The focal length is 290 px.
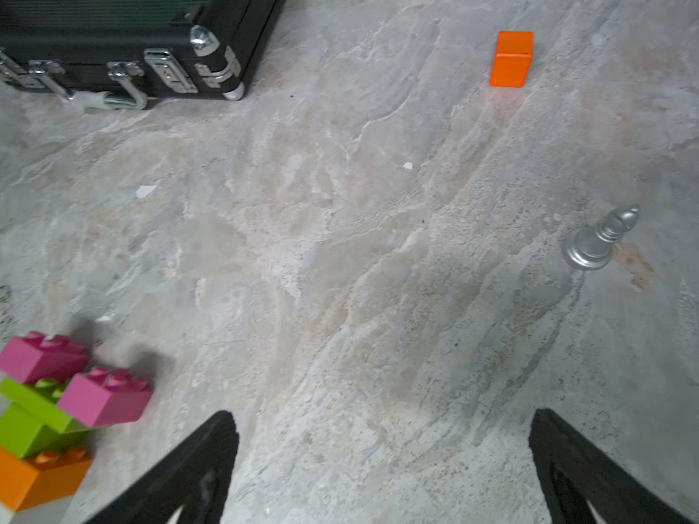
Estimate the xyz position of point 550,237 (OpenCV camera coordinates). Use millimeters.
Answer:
(151, -17, 207)

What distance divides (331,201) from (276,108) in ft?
0.404

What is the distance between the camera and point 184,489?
0.080m

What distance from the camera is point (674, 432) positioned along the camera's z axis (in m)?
0.154

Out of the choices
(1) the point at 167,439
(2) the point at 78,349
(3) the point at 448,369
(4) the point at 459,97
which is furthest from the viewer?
(4) the point at 459,97

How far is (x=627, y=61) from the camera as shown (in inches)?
9.68

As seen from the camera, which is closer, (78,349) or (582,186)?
(582,186)

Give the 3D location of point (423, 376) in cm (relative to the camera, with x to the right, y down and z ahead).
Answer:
(5.0, 7.1, 19.3)

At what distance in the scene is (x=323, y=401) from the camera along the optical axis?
0.659 feet

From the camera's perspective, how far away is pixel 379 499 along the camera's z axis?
176 mm

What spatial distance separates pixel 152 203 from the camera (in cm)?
29.0

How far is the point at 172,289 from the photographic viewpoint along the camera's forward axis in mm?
254

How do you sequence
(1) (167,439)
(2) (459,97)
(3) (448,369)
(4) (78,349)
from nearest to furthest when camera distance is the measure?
(3) (448,369) → (1) (167,439) → (4) (78,349) → (2) (459,97)

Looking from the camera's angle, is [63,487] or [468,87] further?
[468,87]

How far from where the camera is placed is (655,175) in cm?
20.6

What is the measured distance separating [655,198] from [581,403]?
15.7cm

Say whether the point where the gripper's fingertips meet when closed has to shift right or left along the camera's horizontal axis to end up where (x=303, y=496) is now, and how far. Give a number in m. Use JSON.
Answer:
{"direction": "left", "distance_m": 0.037}

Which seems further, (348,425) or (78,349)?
(78,349)

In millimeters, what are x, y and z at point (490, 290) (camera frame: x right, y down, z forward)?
(102, 19, 203)

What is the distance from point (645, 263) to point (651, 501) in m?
0.202

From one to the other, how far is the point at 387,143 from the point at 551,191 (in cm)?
14.1

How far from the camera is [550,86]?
25.2 cm

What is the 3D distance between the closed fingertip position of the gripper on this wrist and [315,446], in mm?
119

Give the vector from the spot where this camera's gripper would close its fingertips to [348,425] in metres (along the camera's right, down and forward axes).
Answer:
(-0.010, 0.049, 0.097)

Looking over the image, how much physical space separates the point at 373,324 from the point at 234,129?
0.230 metres

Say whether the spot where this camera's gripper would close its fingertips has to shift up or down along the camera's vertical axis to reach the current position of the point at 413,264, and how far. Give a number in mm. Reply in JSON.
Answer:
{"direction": "up", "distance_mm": 48}
